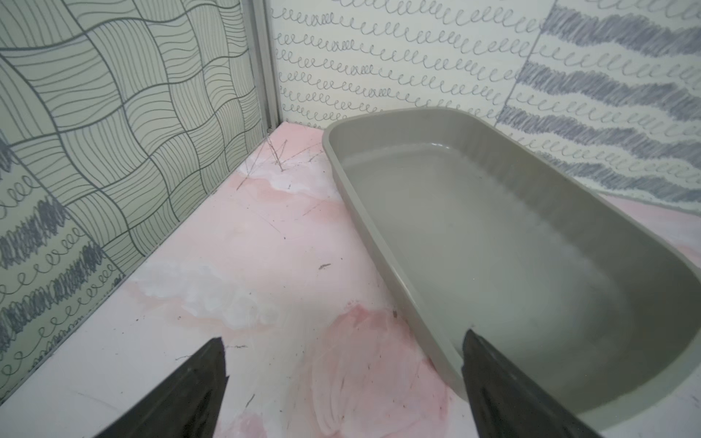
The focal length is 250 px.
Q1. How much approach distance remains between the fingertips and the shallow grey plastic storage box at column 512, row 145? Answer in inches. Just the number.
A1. 10.8

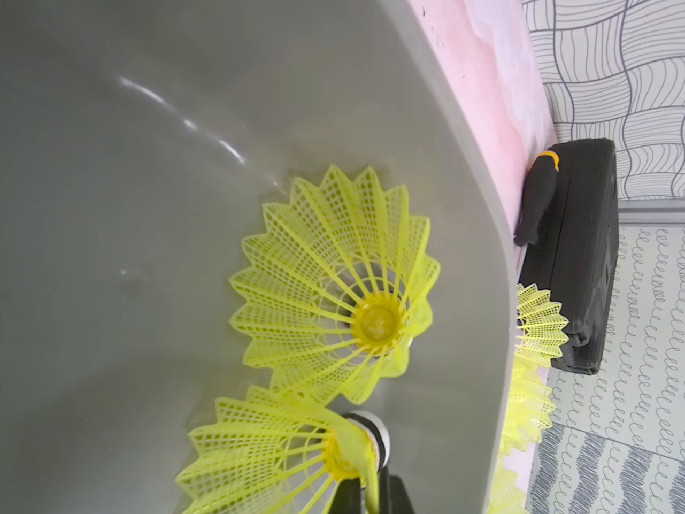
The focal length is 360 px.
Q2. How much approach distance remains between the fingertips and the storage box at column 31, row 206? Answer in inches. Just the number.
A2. 0.4

